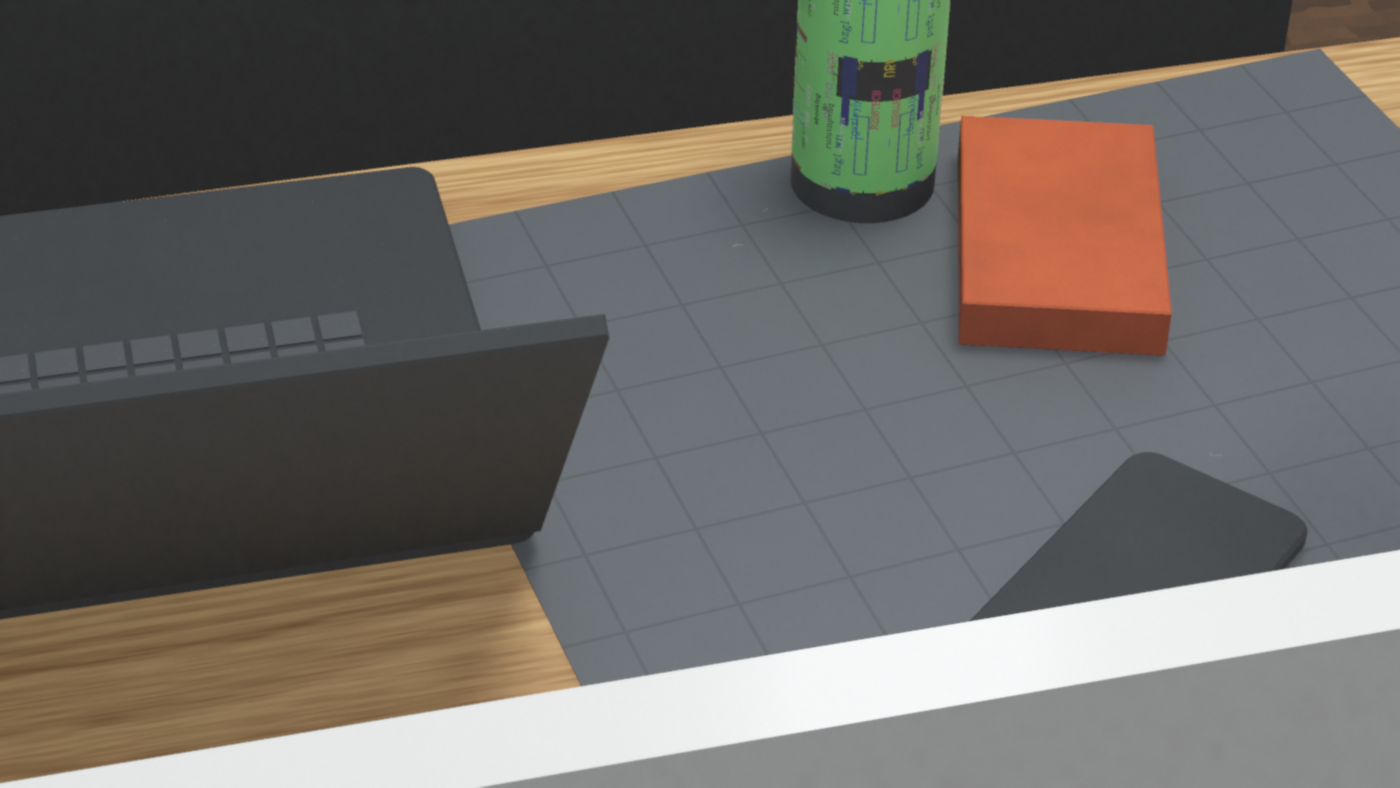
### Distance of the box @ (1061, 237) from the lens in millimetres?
1264

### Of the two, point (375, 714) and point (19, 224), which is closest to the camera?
point (375, 714)

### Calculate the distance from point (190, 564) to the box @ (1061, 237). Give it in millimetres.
402

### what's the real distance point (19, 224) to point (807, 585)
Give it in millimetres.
390

